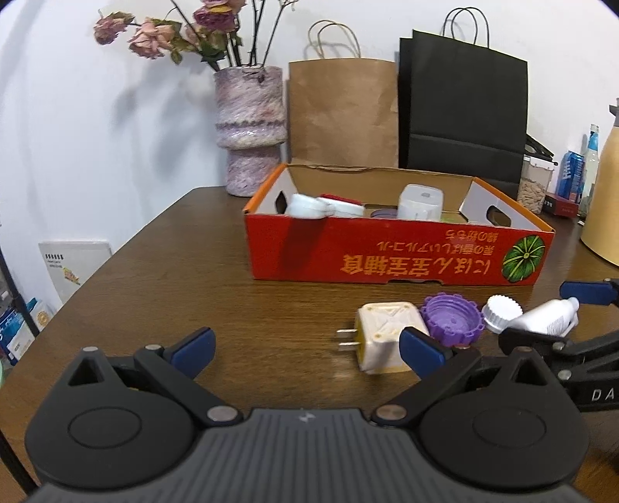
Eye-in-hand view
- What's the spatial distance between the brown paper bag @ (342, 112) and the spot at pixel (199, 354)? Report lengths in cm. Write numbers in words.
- Forty-nine centimetres
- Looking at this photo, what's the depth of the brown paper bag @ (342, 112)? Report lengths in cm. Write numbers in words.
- Forty-eight centimetres
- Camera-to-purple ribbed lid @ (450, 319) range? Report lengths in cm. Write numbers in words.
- Twenty centimetres
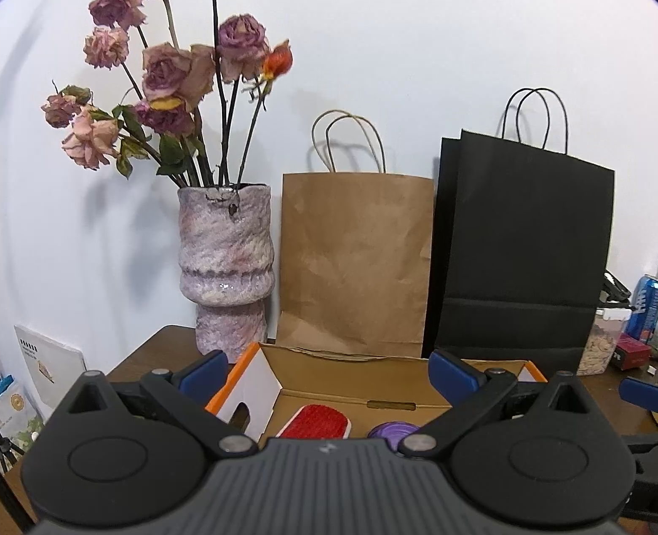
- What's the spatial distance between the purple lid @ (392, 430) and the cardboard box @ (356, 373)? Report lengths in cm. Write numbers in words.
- Eight centimetres
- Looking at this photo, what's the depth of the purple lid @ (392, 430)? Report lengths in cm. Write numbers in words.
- Twenty-eight centimetres
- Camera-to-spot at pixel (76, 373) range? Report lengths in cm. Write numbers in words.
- Sixty-two centimetres
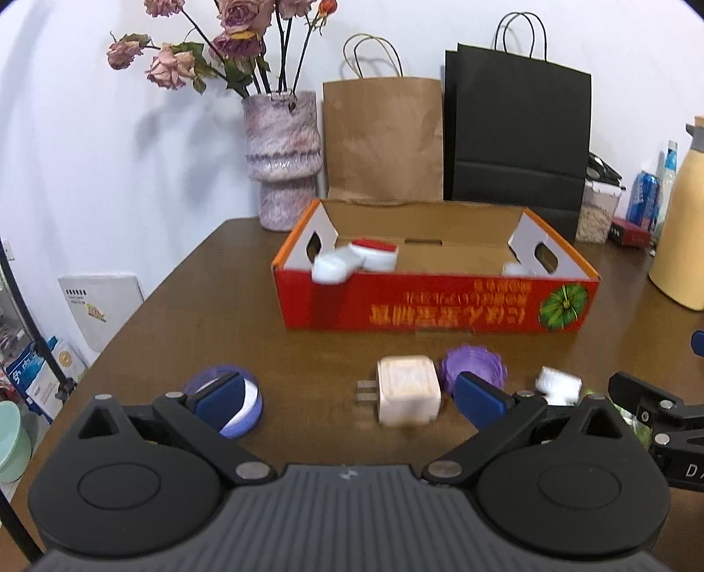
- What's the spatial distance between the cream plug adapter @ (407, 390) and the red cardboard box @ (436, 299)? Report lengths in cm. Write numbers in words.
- Ten centimetres
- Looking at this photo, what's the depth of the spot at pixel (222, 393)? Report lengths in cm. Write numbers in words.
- Eleven centimetres
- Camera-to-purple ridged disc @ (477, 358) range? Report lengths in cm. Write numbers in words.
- Twenty-five centimetres
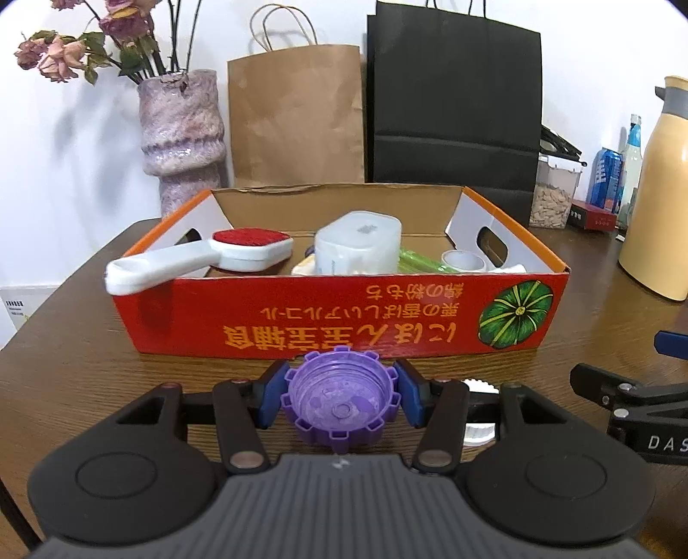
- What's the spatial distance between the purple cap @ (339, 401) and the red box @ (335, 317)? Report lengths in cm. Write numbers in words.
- Seven centimetres
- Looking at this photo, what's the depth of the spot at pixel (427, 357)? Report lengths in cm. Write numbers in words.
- Twenty-two centimetres
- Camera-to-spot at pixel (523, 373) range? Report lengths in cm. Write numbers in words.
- Twenty centimetres
